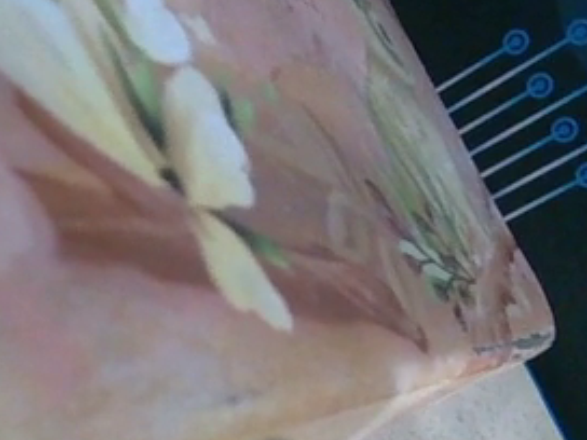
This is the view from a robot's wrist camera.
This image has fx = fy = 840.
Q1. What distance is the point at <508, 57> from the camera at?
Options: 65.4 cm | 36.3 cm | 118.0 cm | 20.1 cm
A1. 65.4 cm

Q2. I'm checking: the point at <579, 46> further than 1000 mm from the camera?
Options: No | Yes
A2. No

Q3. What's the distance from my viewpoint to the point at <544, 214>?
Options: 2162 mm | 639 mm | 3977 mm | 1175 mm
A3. 639 mm

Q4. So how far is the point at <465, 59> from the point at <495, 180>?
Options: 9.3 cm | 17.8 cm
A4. 9.3 cm

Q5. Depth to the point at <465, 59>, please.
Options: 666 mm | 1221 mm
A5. 666 mm

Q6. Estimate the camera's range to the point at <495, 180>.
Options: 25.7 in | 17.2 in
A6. 25.7 in

